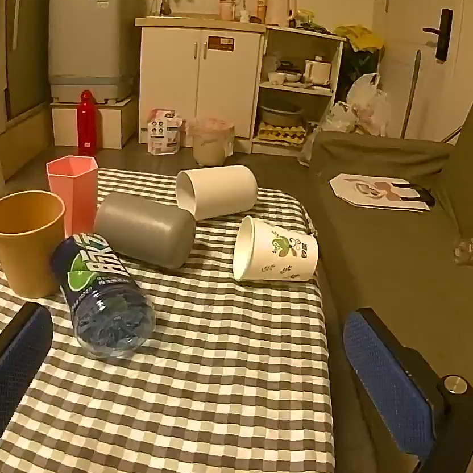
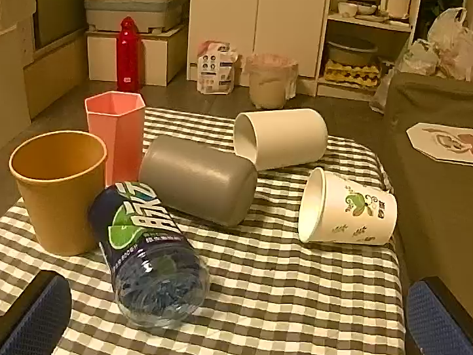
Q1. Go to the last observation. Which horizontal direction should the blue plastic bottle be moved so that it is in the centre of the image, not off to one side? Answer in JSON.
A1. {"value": "right"}

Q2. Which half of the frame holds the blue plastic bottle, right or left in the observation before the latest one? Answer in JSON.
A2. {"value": "left"}

